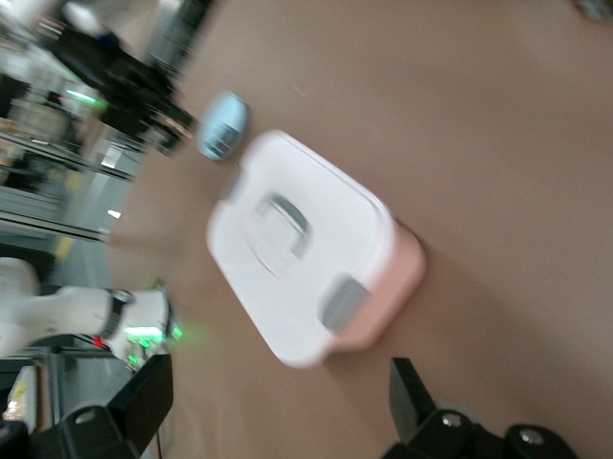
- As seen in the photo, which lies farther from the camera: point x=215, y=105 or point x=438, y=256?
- Point x=215, y=105
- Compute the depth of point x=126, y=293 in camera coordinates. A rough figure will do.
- About 38 inches
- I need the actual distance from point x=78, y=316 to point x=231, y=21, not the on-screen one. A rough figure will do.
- About 38 inches
